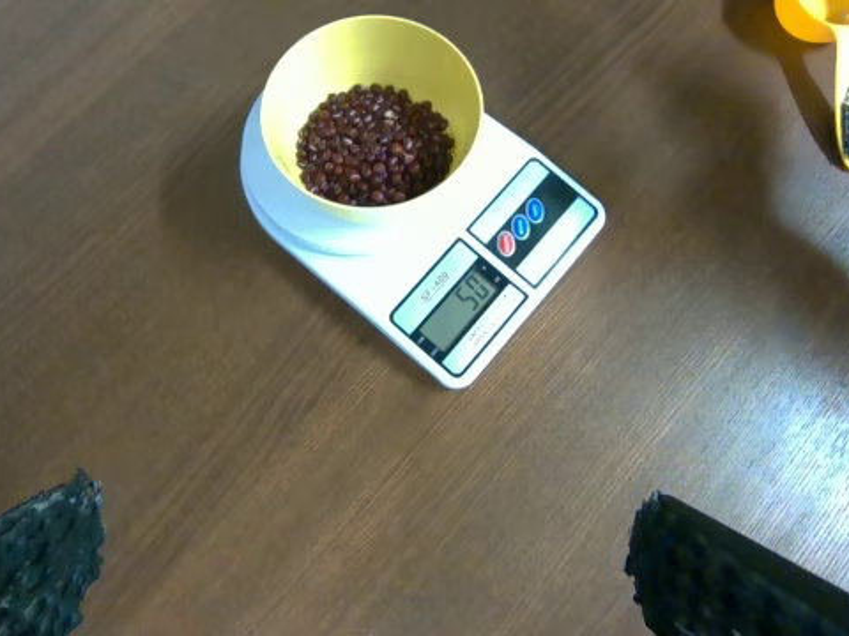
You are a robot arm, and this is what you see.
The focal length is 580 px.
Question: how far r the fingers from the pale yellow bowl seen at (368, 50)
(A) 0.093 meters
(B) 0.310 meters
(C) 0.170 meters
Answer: (B)

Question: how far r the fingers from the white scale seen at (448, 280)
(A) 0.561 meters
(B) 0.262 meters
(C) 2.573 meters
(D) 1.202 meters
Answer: (B)

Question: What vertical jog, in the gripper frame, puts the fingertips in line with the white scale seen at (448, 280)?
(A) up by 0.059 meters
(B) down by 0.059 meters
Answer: (B)

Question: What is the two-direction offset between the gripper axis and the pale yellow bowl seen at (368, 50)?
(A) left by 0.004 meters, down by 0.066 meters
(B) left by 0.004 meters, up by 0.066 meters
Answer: (B)

